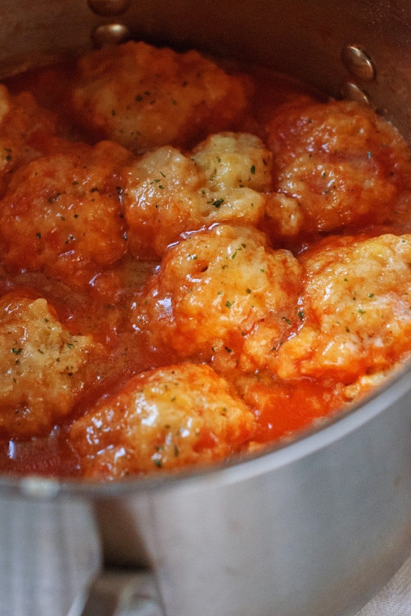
What's the z-distance of the pot handle rivet seen at (110, 34) from the camera? Answer in inches.
17.9

Checking: how far is pixel (261, 170) from my camera right now? Answer in inches.
15.9

Please estimate how far the sauce-coated dumpling seen at (163, 423) lies from the pot handle rivet seen at (110, 34). Answer in inches.
7.5

Which one is deeper in the image, pixel (208, 181) or the sauce-coated dumpling seen at (163, 423)?
pixel (208, 181)

